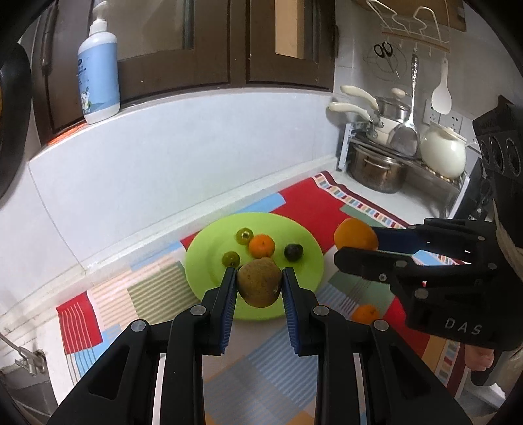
Query: Should a person facing the camera turn right to look at the steel pot at pixel x=378, y=171?
Result: no
Query: Which arrow key, right or left, moves a cursor on this image from the orange fruit at pixel x=353, y=233 toward the brownish-green fruit at pixel x=258, y=276?
Result: left
Query: If this photo were mirrored left-to-right, would the orange fruit at pixel x=353, y=233 appear on the left or right of the brownish-green fruit at pixel x=258, y=276?
Result: left
